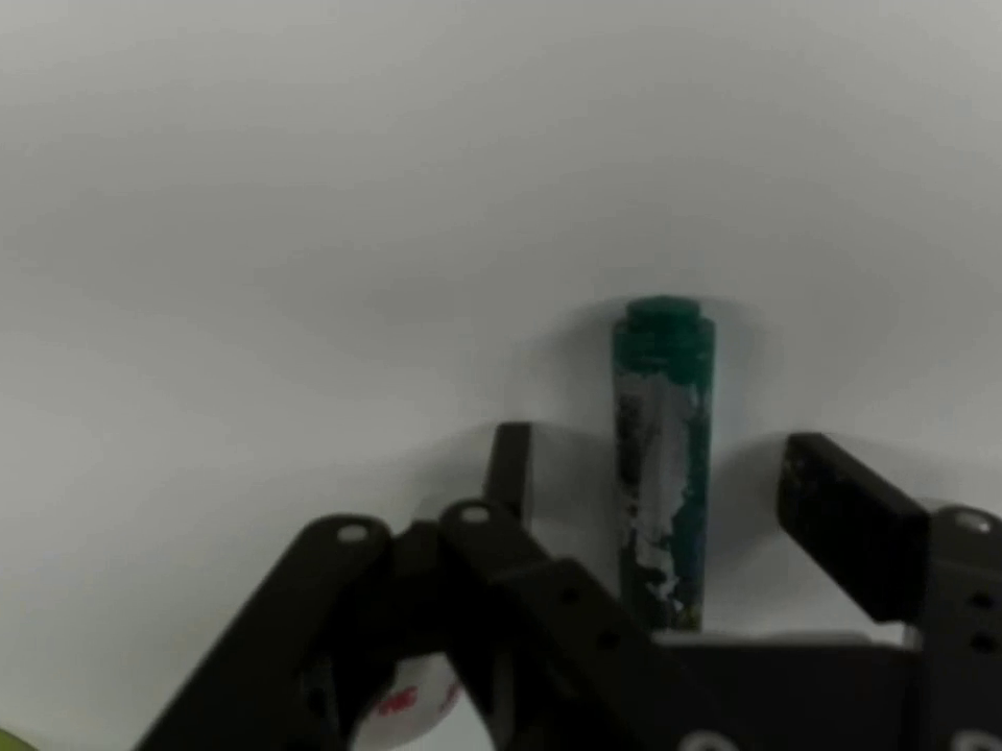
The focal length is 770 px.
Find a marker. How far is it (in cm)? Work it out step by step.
Pixel: (664, 460)
Edges: (617, 463), (709, 463)
Span in pixels = 709 - 617 = 92 px
Physical span: about 1.8 cm
Distance = focal length * physical span / span in pixels = 770 * 1.8 / 92 = 15.1 cm
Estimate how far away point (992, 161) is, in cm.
14.5
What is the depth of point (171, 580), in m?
0.178
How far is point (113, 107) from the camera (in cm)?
14.6
